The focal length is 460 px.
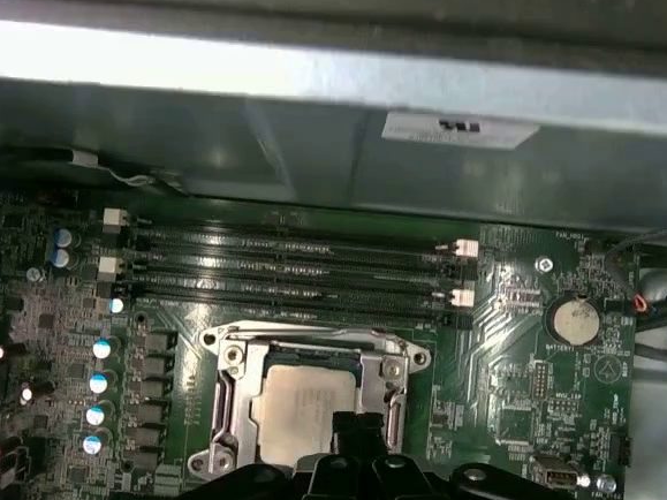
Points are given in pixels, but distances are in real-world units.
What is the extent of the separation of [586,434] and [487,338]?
6.2 centimetres

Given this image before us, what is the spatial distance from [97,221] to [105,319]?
0.044m

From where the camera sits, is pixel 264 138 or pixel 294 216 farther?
pixel 294 216

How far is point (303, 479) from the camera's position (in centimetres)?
11.4

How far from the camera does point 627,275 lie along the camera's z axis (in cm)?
20.5

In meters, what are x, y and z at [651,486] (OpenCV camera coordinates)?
(0.150, 0.112, 0.214)

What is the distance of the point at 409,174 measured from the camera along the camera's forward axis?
0.457 ft

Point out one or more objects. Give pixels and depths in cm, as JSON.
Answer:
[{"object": "cpu cover", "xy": [229, 373], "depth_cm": 19.9}]

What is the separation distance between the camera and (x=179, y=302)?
0.203 metres

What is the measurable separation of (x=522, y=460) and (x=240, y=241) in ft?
0.521

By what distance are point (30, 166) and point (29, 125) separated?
4.7 cm

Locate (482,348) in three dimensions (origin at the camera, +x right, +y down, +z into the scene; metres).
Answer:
(0.066, 0.044, 0.203)

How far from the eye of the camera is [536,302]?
0.204 metres

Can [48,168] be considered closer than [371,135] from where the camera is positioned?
No

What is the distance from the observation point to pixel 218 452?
0.642 ft

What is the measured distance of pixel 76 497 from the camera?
198 mm

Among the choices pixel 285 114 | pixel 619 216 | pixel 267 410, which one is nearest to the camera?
pixel 285 114

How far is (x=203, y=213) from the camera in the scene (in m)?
0.205
